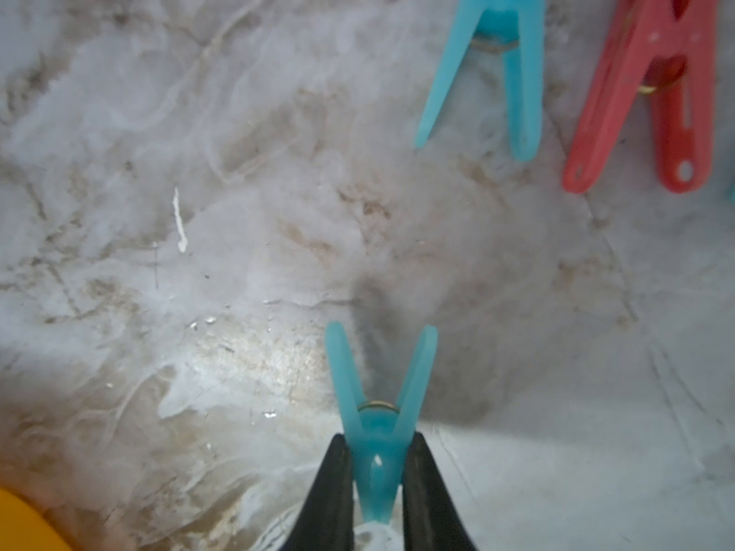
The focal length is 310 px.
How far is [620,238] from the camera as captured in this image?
0.086 m

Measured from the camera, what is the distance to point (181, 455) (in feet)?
0.392

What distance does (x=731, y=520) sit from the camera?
4.12 inches

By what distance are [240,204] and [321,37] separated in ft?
0.157

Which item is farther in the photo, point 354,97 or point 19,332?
point 19,332

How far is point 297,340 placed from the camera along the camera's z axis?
10.4 cm

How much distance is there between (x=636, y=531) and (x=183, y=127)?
0.649ft

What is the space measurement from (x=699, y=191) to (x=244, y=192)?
129 millimetres

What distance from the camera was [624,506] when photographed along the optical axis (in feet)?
0.351

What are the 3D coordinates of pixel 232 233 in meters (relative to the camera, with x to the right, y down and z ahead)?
(-0.041, -0.012, 0.097)

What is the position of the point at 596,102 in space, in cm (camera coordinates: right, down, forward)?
(5.6, -4.0, 7.4)

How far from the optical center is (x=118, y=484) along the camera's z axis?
126 mm

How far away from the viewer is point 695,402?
9.5 centimetres

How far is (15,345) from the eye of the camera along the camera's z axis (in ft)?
0.376

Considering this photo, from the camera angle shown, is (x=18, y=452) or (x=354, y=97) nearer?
(x=354, y=97)

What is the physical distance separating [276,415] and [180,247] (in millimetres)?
62

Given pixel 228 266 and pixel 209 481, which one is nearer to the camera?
pixel 228 266

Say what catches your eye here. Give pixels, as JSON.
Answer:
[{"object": "teal clothespin", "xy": [377, 424]}]
